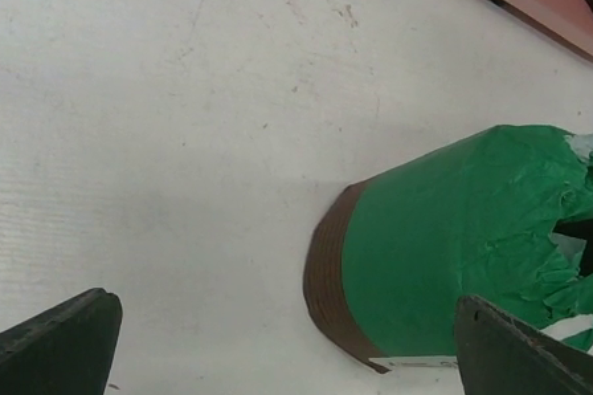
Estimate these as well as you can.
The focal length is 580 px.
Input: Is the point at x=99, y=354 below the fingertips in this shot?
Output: Yes.
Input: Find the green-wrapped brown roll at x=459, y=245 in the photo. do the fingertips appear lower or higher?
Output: Lower.
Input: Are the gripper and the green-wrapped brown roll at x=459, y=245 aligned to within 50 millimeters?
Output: No.
